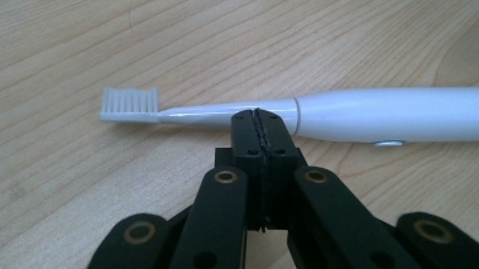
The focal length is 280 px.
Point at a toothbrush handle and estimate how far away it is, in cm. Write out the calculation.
Location: (391, 115)
Opposite edges: (393, 88), (394, 142)
Span in the image = √((394 - 393)² + (142 - 88)²) = 54 px
True span ≈ 2.4 cm
Distance from the camera = focal length · true span / span in the image = 280 · 2.4 / 54 = 12.4 cm
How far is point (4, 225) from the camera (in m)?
0.10
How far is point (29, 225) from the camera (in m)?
0.11
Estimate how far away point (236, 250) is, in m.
0.05
